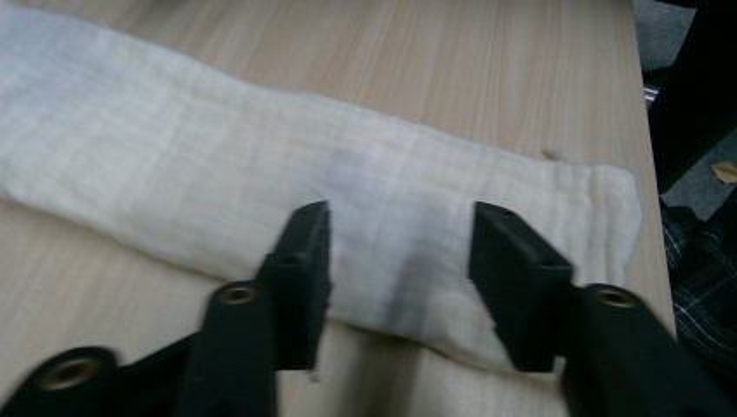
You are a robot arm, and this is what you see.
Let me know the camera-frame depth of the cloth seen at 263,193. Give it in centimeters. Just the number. 14
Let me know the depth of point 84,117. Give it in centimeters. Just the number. 14
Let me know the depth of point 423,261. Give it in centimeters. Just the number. 14
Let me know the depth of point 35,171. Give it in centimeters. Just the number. 13
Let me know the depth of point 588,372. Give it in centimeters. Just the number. 6
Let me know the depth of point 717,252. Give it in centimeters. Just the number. 23
